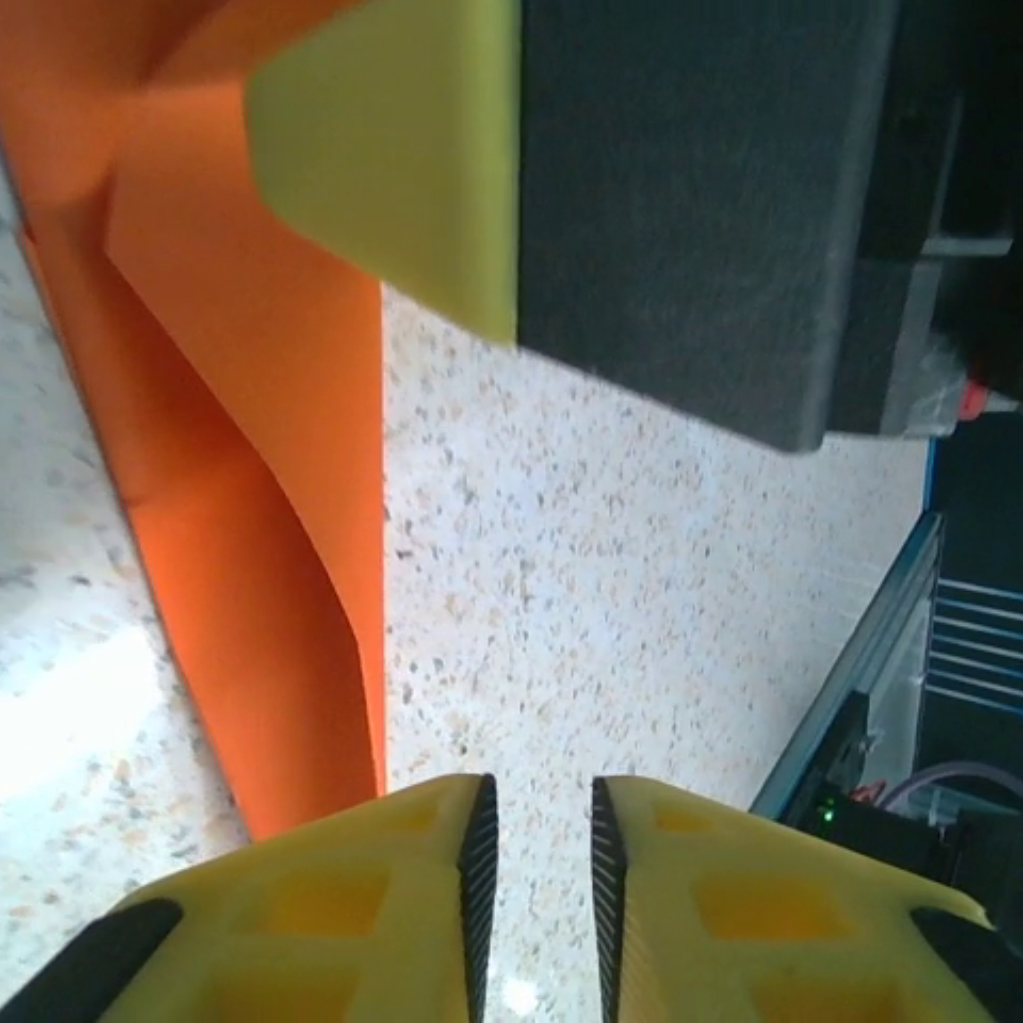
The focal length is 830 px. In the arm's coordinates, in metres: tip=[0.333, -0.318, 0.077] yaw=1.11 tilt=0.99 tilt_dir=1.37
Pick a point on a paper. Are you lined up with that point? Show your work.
Paper: pixel (256, 533)
Spot straight below the gripper: (208, 671)
Offset right in the picture ≈ 0.010 m
Offset up in the picture ≈ 0.020 m
Picture right, in the arm's axes = (cos(yaw), sin(yaw)) = (cos(1.11), sin(1.11)) = (0.445, 0.896)
Picture up, in the arm's axes = (-sin(yaw), cos(yaw)) = (-0.896, 0.445)
Move = offset right * picture right + offset up * picture up = 0.010 * (0.445, 0.896) + 0.020 * (-0.896, 0.445) = (-0.013, 0.018) m
Target = tip + move = (0.333, -0.318) + (-0.013, 0.018) = (0.320, -0.300) m
Distance to move = sqrt((-0.013)^2 + 0.018^2) = 0.022 m
Lined up (within 0.02 m)? 0.022 >= 0.02, so no
